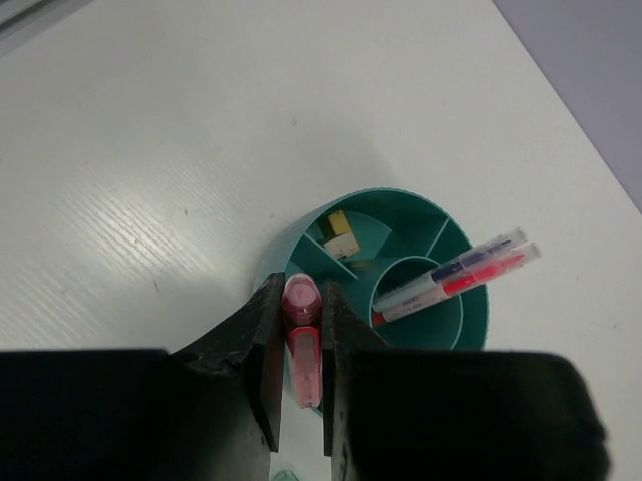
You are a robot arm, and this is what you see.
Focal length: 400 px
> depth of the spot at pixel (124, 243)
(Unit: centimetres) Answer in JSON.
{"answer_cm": 27.0}
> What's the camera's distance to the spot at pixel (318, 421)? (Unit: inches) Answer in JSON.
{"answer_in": 12.2}
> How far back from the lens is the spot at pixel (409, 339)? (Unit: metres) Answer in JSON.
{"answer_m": 0.246}
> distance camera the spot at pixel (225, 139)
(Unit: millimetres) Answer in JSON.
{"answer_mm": 304}
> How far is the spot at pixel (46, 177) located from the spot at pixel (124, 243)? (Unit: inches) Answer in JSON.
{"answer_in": 2.5}
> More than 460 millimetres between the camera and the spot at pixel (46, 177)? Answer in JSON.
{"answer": false}
